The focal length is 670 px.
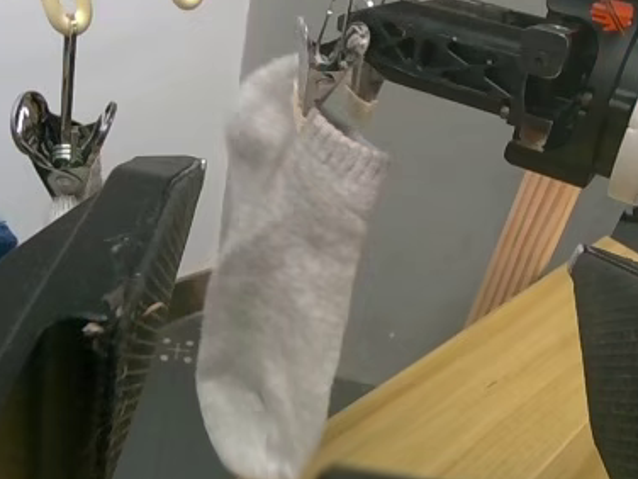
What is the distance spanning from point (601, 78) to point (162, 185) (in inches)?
5.86

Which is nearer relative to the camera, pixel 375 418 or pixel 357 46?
pixel 357 46

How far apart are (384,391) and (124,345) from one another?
1.189 feet

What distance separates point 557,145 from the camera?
198mm

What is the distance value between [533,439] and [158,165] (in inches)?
13.40

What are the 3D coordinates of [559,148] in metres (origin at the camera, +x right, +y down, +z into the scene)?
(0.073, -0.027, 0.199)

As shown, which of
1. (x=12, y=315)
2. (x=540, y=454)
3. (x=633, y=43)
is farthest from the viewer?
(x=540, y=454)

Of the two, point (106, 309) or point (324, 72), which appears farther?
point (324, 72)

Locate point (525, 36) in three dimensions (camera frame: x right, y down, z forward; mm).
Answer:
(58, -57, 182)

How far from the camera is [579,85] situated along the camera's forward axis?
188 mm

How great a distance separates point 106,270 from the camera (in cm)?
7.0

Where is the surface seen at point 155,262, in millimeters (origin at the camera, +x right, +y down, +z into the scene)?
(-18, 2, 75)

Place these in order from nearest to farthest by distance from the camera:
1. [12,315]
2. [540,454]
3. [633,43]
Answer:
[12,315] → [633,43] → [540,454]

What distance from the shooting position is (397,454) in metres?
0.368

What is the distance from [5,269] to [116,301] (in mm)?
13

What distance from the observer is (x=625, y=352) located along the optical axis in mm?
87

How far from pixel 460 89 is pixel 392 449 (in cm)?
23.4

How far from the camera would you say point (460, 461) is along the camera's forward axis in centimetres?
36.3

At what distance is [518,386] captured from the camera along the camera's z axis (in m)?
0.413

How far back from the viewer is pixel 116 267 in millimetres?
71

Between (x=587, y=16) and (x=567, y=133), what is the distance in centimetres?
3.4

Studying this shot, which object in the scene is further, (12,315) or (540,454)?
(540,454)

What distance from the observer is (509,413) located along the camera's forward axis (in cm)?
39.5
